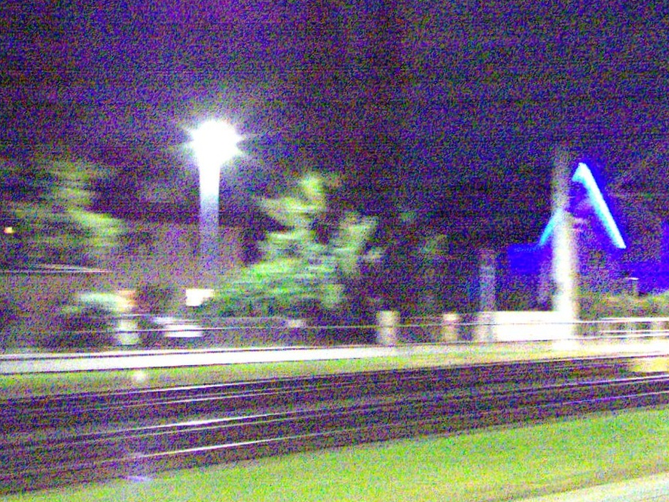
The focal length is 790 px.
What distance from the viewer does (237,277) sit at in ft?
91.8

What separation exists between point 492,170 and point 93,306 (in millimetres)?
52322

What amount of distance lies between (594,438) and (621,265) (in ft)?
228

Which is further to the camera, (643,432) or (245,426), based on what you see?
(245,426)

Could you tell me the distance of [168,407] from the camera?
11183 millimetres

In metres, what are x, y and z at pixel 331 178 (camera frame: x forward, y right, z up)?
(27.09, -0.18, 2.30)

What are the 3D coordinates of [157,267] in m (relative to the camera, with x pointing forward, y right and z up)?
(39.84, -9.10, -0.80)

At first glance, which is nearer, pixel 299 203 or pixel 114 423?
pixel 114 423

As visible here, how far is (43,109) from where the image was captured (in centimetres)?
2187

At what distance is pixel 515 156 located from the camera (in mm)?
68244

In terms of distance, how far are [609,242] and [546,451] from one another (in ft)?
207

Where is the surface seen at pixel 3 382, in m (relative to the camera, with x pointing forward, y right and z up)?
(12.69, -5.63, -2.15)

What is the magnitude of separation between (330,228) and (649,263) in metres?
49.9

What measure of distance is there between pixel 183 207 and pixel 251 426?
106 feet

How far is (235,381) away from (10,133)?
9.24 metres

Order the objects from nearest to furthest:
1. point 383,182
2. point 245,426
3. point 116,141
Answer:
1. point 245,426
2. point 383,182
3. point 116,141

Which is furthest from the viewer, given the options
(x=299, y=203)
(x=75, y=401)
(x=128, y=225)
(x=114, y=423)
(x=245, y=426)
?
(x=128, y=225)

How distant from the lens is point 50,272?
837 inches

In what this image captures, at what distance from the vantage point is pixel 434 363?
59.1ft

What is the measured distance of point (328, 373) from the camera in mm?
14529

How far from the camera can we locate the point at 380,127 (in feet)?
96.6

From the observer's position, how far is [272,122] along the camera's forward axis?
2951 cm

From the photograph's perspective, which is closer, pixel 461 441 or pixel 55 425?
pixel 461 441
